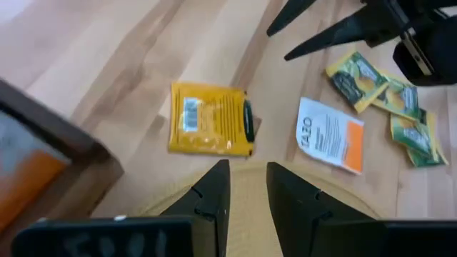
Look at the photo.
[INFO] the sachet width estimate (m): 0.08
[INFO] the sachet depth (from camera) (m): 0.20
